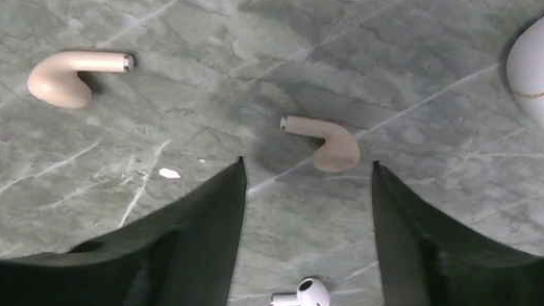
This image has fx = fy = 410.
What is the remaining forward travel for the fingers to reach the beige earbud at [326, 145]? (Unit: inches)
0.5 inches

